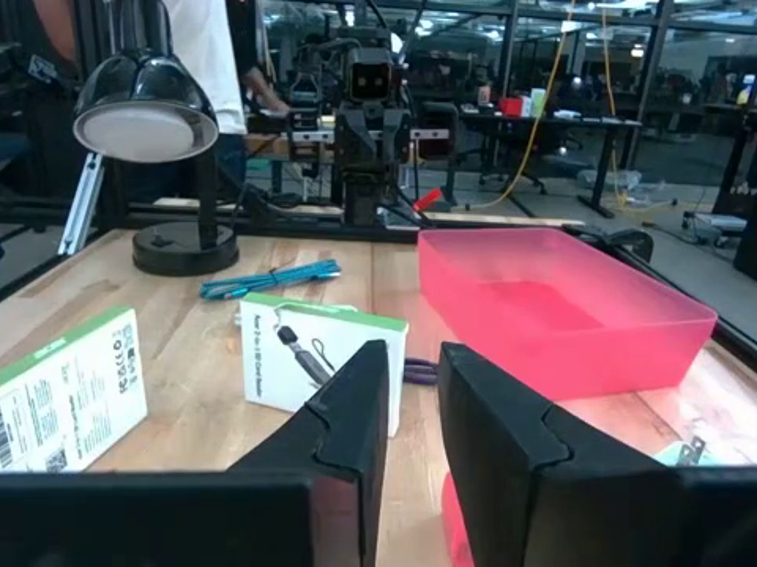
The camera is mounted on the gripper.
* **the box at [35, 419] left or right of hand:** left
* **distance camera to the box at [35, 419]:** 26.9 centimetres
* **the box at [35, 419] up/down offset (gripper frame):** down 10.5 centimetres
